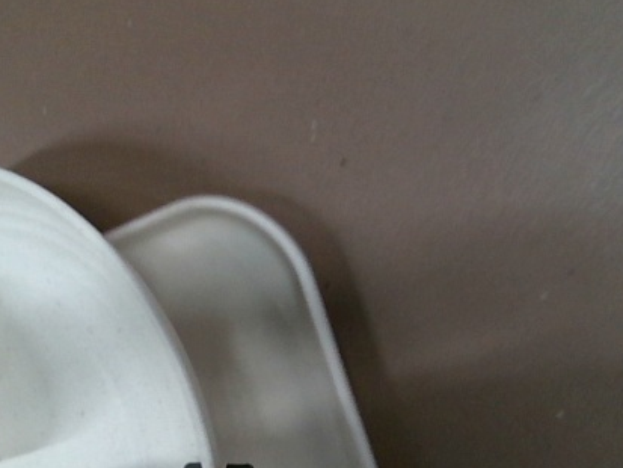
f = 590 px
The depth of the spot at pixel <358, 458> is 17.1 cm.
As far as I can tell, the spot at pixel <370, 227> is 17.2 cm from the camera.
As far as I can tell, the spot at pixel <456, 344> is 16.6 cm from the camera.
The image puts the spot at pixel <334, 124> at a depth of 17.5 cm.
From the viewpoint of this photo, the spot at pixel <242, 186> is 18.5 cm away.
The spot at pixel <595, 403> has a depth from the camera of 15.5 cm.
